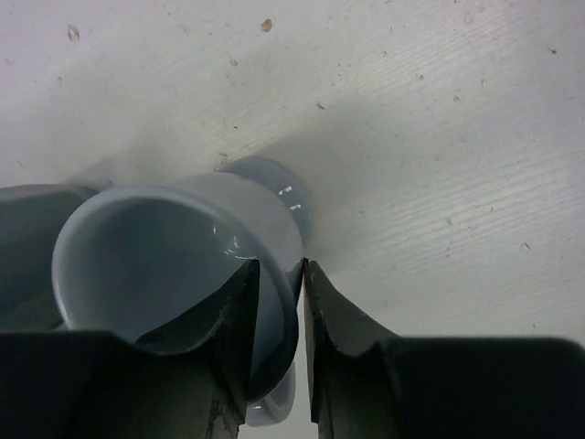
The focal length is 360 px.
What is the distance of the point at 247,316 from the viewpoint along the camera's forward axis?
0.332ft

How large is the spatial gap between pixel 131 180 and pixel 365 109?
14.1 centimetres

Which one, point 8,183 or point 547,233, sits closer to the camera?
point 547,233

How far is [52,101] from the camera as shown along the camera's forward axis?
206mm

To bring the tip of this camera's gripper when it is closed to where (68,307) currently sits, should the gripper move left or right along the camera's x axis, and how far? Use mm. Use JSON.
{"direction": "left", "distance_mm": 73}

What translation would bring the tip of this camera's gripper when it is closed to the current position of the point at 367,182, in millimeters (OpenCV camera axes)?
(45, -45, 41)

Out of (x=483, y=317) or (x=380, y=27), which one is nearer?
(x=380, y=27)

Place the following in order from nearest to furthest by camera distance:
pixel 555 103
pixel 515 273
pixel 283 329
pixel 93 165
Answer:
pixel 283 329 < pixel 555 103 < pixel 515 273 < pixel 93 165

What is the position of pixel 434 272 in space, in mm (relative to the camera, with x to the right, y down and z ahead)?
(75, 28, 197)

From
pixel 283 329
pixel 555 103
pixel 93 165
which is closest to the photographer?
pixel 283 329

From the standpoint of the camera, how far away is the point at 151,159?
0.206m

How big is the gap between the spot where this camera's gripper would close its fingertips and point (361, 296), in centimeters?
7.8

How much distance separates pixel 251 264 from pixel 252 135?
8.7 centimetres

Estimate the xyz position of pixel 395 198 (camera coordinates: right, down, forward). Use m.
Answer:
(0.051, -0.012, 0.189)

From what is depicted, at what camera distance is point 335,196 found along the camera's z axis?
0.194 metres

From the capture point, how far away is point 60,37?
0.194 m

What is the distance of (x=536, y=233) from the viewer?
0.596 ft

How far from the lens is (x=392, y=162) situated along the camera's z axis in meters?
0.184

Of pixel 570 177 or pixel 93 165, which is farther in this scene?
pixel 93 165

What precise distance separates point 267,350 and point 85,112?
0.175 metres

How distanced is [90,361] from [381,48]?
0.582 feet

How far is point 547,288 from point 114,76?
0.860 feet

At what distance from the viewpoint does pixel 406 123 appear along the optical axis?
0.581ft

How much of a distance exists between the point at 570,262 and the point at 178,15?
239 mm

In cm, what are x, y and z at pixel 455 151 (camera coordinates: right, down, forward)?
(7.8, -3.5, 17.7)

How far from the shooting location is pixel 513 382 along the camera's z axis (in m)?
0.031

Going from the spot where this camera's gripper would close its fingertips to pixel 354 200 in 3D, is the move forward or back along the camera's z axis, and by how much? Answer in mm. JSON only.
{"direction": "forward", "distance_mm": 45}
